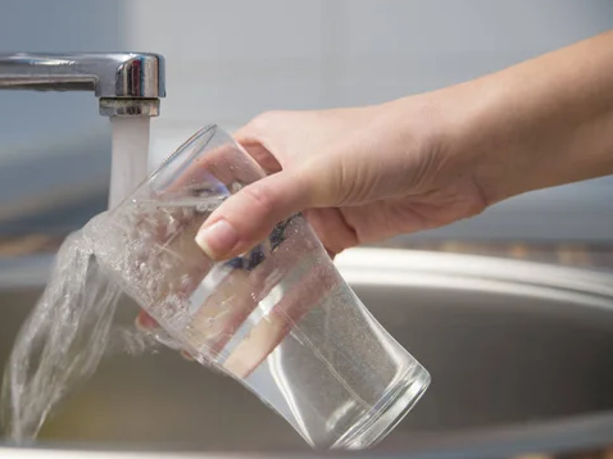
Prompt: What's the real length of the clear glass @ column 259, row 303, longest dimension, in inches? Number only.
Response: 5.7

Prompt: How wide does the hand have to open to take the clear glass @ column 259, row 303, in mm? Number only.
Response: 69

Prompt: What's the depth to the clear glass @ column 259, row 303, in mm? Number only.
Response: 599

